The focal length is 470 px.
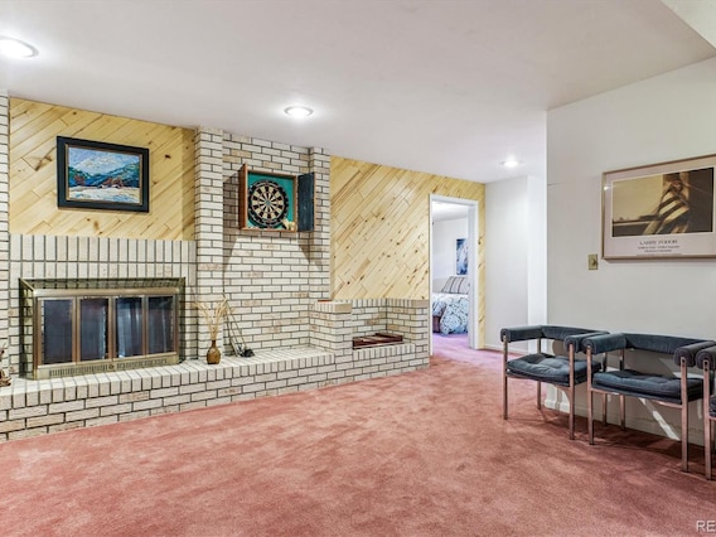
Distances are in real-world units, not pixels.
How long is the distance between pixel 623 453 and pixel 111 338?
383 centimetres

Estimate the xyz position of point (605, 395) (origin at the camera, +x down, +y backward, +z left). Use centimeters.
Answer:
(92, -334, -180)

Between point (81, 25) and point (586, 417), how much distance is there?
4.16 meters

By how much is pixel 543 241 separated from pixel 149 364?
5.04 metres

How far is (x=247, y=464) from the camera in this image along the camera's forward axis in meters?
2.69

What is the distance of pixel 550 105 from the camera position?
3649 mm

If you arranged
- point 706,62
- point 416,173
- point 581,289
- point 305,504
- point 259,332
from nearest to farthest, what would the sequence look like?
point 305,504 → point 706,62 → point 581,289 → point 259,332 → point 416,173

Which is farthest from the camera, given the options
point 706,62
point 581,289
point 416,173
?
point 416,173

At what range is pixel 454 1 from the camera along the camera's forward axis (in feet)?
7.49

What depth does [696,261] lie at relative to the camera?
2.90 m

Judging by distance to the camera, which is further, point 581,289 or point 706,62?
point 581,289

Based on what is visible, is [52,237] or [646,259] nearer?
[646,259]

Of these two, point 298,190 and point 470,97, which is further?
point 298,190

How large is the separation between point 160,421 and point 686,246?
3.81 m

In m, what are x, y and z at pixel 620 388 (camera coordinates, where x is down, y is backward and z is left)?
(0.73, -2.76, -1.58)

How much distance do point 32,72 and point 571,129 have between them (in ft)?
12.7

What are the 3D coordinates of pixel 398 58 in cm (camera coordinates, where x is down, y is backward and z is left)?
(-131, -291, -26)

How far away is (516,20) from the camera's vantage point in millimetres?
2438

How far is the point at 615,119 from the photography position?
3.33 m

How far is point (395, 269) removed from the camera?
5.92 meters

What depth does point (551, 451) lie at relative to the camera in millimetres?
2828

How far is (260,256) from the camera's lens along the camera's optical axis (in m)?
4.75

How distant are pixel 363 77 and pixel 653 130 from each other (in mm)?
2012
